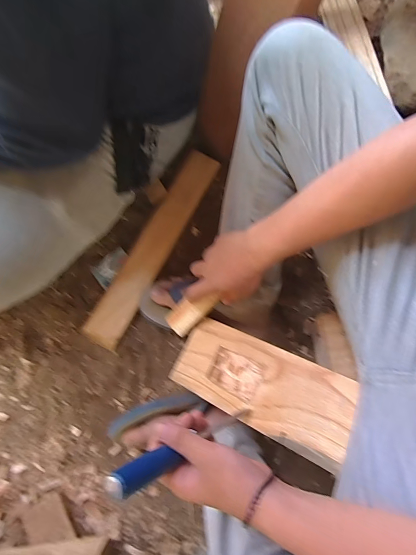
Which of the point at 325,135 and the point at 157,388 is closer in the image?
the point at 325,135

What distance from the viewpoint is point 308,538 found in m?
0.27

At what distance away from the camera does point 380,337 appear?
34.0 cm

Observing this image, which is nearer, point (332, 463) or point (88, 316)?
point (332, 463)

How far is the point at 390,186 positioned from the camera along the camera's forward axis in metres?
0.29

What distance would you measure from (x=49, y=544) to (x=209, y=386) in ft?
1.26

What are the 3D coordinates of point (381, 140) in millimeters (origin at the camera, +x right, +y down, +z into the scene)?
(158, -124, 294)

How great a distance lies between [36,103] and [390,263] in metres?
0.41

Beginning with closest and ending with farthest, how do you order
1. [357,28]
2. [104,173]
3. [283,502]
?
1. [283,502]
2. [104,173]
3. [357,28]

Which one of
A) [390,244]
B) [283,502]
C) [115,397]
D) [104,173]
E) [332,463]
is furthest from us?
[115,397]

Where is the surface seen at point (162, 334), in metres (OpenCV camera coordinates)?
(-0.089, 0.111, 0.630)

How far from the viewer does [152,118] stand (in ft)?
1.80

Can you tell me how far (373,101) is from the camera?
1.165ft

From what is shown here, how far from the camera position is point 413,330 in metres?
0.33

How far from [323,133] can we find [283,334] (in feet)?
1.25

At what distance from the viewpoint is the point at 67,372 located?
618 millimetres

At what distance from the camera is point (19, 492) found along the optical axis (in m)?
0.57

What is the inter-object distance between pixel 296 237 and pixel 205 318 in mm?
243

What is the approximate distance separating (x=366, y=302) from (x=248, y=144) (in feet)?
0.82

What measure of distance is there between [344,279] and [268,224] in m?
0.11

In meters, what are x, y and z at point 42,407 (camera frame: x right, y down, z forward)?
(-0.310, 0.243, 0.608)

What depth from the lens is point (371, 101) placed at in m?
0.36

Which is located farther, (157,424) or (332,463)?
(157,424)
